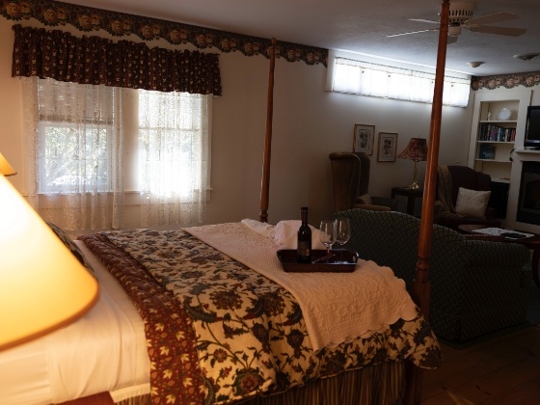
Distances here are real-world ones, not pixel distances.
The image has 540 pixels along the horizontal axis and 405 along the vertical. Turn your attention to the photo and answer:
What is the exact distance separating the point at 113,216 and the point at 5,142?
3.72ft

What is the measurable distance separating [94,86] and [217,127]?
4.37 ft

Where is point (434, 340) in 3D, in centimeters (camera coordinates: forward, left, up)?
(228, -80, -67)

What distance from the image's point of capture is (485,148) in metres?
7.39

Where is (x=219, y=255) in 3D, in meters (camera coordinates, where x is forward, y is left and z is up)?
(2.58, 0.28, -0.29)

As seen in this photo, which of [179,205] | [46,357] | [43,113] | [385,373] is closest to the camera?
[46,357]

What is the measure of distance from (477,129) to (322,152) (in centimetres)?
297

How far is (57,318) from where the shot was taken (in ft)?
2.00

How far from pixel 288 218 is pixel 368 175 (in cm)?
121

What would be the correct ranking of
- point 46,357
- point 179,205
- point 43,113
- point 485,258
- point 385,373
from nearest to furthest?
1. point 46,357
2. point 385,373
3. point 485,258
4. point 43,113
5. point 179,205

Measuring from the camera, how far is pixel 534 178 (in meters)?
6.53

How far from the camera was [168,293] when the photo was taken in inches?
77.1

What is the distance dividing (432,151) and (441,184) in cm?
431

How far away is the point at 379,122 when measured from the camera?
251 inches

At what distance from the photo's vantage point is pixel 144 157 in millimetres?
4688

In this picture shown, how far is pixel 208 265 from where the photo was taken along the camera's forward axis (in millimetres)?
2364

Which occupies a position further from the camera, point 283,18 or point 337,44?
point 337,44

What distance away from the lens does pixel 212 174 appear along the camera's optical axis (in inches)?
203

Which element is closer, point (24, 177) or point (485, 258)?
point (485, 258)

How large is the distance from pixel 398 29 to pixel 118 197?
3.18m

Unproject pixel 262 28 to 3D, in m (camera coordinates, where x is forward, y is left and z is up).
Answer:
(4.80, 0.07, 1.78)

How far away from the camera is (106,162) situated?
4.49m
